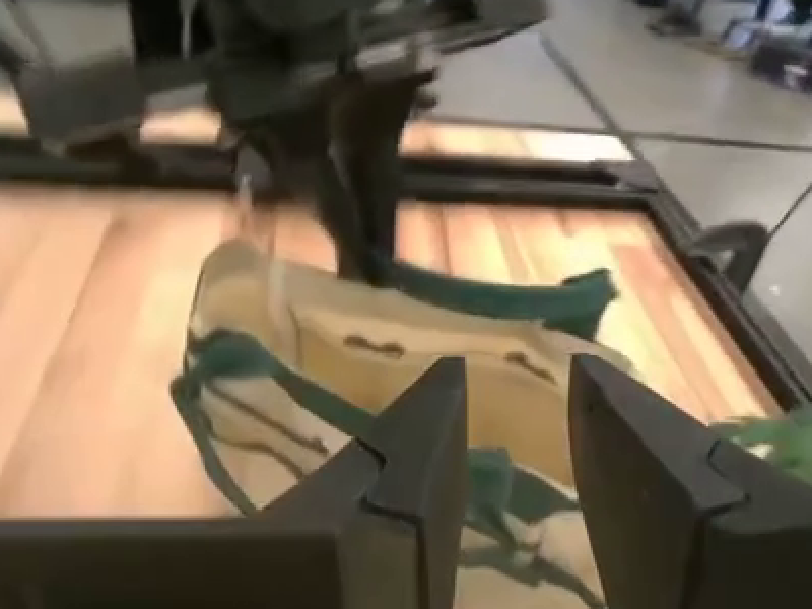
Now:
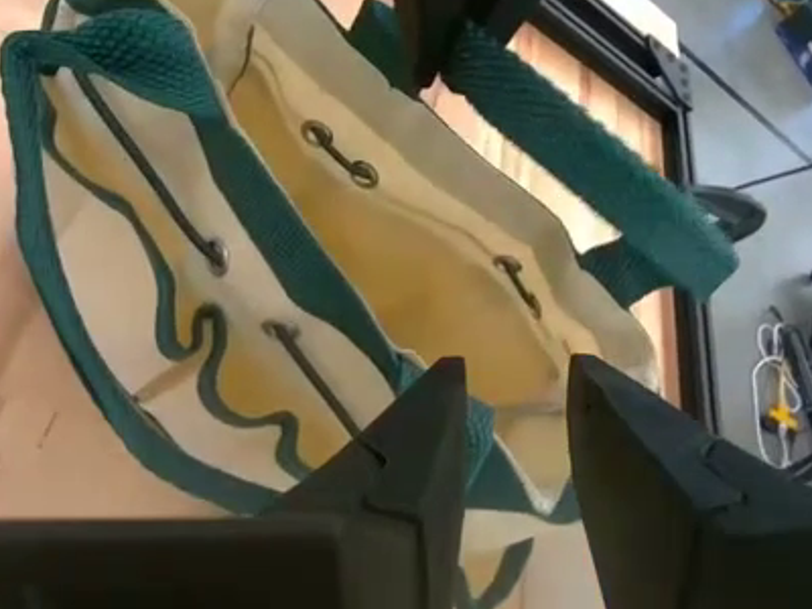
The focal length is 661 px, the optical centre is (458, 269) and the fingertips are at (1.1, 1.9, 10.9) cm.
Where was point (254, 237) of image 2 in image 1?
[336, 425]
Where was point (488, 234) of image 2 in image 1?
[490, 345]
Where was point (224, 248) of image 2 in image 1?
[323, 441]
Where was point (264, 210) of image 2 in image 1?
[335, 408]
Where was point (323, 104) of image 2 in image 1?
[349, 322]
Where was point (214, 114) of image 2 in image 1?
[282, 371]
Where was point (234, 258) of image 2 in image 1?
[331, 443]
